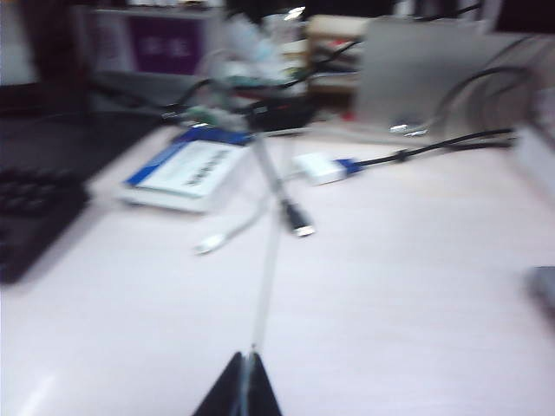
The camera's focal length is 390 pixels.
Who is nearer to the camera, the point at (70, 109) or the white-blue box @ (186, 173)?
The white-blue box @ (186, 173)

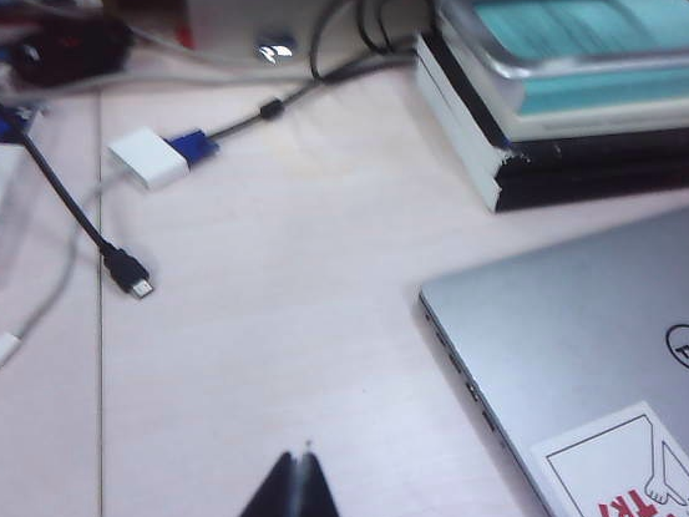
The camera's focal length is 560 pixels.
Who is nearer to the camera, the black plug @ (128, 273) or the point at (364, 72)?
The black plug @ (128, 273)

